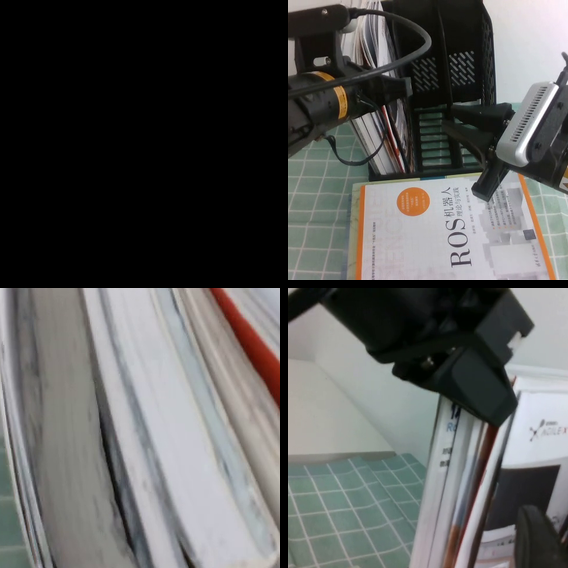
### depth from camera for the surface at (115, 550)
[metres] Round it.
0.13

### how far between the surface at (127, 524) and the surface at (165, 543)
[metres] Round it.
0.02

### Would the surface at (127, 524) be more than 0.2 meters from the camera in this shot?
No

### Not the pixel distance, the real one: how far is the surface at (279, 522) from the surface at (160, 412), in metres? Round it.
0.03

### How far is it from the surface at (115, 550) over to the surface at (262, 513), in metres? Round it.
0.03

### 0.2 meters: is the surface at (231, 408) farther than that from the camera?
No

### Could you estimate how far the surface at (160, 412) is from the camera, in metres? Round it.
0.12

